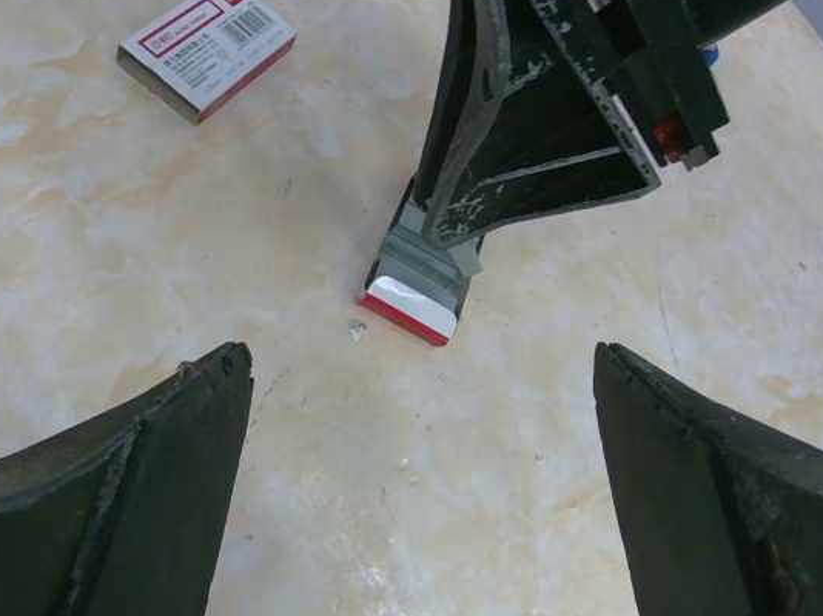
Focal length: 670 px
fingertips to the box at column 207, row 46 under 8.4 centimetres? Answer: Nope
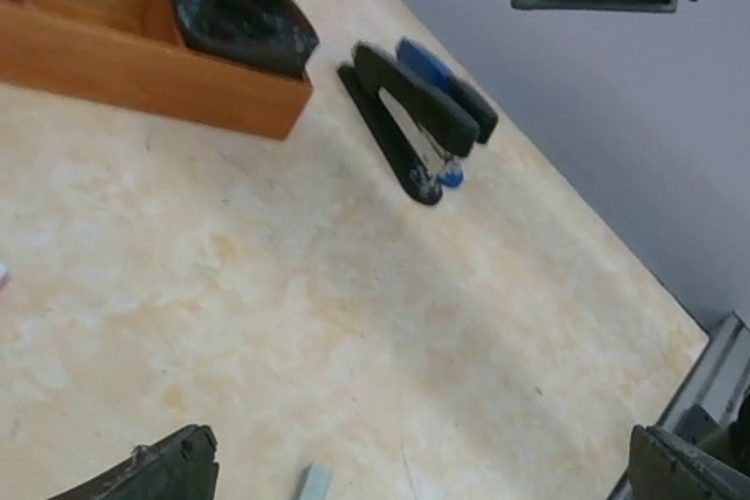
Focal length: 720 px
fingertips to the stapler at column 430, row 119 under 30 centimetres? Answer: Nope
